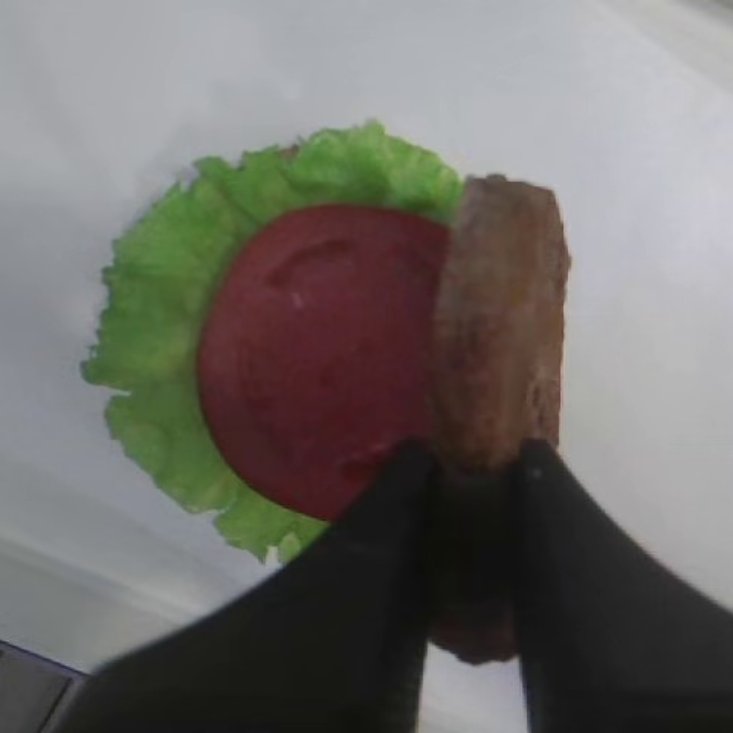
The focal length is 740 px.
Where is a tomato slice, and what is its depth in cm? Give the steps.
Location: (312, 362)
Opposite edges: (302, 511), (331, 204)
Size in pixels = √((331 − 302)² + (511 − 204)²) = 308 px
Physical size ≈ 8.1 cm
Depth = focal length × physical size / size in pixels = 740 × 8.1 / 308 = 19.5 cm
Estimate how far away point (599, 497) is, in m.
0.231
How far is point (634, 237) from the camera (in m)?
0.220
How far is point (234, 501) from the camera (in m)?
0.204
